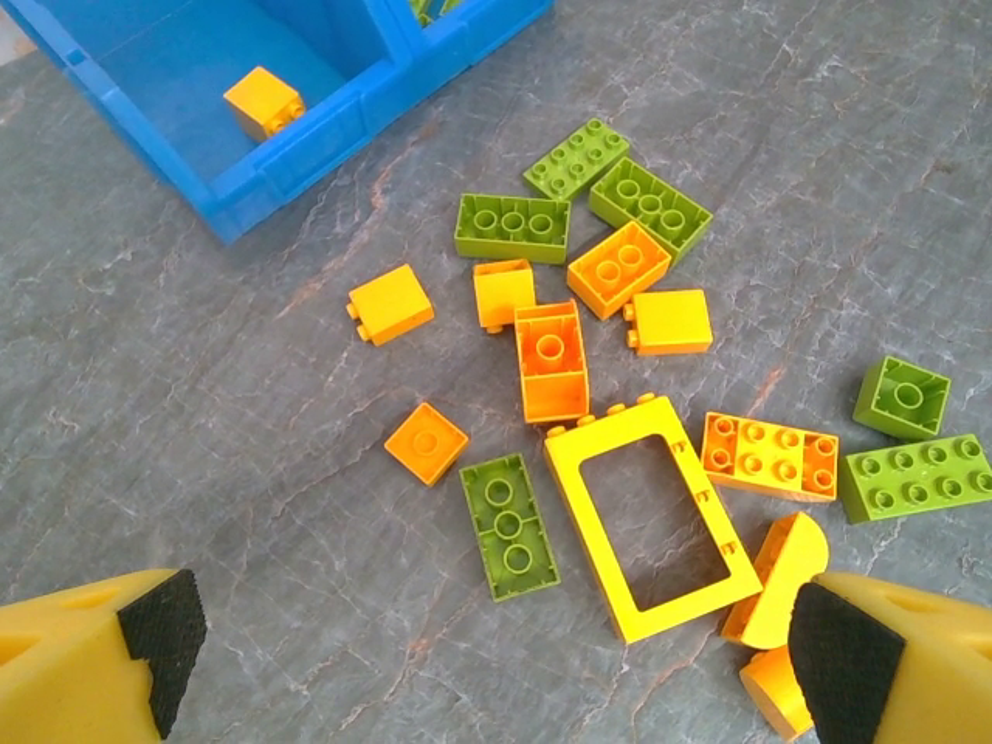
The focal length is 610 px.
Given the location of the lime green plastic brick at <518, 558>, what camera-frame translation (left/right, up/down, forward/back) would bring the bright blue plastic bin at <157, 62> to it?
A: 0.256 m to the left / 0.314 m up / 0.152 m back
B: 0.256 m to the left / 0.314 m down / 0.152 m back
C: 0.256 m to the right / 0.314 m up / 0.152 m back
D: 0.256 m to the right / 0.314 m down / 0.152 m back
D
Is the small square orange plastic brick at <428, 442> positioned on the right or on the left of the bright blue plastic bin at <157, 62>, as seen in the image?
A: right
B: left
A
Starting at the lime green plastic brick at <518, 558> in the picture, would you move down or up to reach the small square orange plastic brick at <428, 442>?
A: down
B: up
B
Is the lime green plastic brick at <518, 558> wider than a width of 0.02 m?
A: Yes
B: No
A
